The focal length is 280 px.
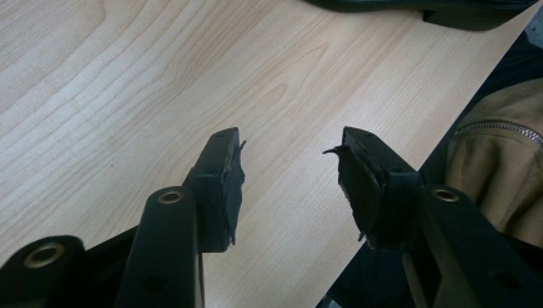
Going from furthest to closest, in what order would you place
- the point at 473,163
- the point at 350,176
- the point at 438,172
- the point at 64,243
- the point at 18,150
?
the point at 438,172
the point at 473,163
the point at 18,150
the point at 350,176
the point at 64,243

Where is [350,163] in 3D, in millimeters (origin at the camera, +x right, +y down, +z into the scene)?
(28, 3, 99)

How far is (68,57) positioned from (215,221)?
0.17 m

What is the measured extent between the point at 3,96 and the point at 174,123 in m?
0.10

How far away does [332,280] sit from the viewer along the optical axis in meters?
0.21

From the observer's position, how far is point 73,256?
0.186ft

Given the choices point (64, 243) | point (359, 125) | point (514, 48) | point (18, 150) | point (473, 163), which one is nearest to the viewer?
point (64, 243)

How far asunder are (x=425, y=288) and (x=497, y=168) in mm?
248

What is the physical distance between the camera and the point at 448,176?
28.4cm

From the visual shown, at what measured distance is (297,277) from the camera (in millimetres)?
200

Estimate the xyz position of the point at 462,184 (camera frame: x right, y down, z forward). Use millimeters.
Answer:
(188, 29, 271)

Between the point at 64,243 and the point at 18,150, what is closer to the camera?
the point at 64,243

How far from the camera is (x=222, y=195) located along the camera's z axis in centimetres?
8.0

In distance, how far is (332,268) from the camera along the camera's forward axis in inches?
8.12

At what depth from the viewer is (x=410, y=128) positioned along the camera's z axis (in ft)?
0.75

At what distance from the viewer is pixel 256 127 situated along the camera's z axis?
0.20 m

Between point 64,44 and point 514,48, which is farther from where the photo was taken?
point 514,48

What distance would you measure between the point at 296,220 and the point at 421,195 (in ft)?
0.45

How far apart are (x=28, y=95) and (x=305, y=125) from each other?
0.595 ft

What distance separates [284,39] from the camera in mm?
212

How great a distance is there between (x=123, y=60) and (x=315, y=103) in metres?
0.14

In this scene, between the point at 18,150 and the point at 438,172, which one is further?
the point at 438,172

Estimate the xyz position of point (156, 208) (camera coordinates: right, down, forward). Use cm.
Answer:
(-2.9, 1.4, 7.1)
